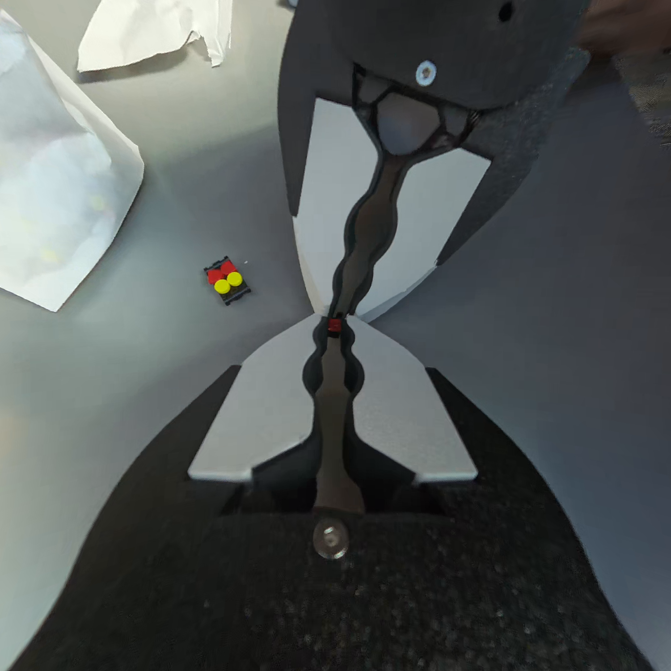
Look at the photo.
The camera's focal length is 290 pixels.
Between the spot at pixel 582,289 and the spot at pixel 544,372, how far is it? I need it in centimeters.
approx. 5.6cm
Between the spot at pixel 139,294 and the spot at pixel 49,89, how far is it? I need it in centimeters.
approx. 10.2cm
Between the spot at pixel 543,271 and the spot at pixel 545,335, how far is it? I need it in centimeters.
approx. 4.0cm
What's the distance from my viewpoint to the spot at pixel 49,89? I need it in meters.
approx. 0.141m
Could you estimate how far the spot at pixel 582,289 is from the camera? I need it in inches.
approx. 6.4in
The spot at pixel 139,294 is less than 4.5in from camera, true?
nope
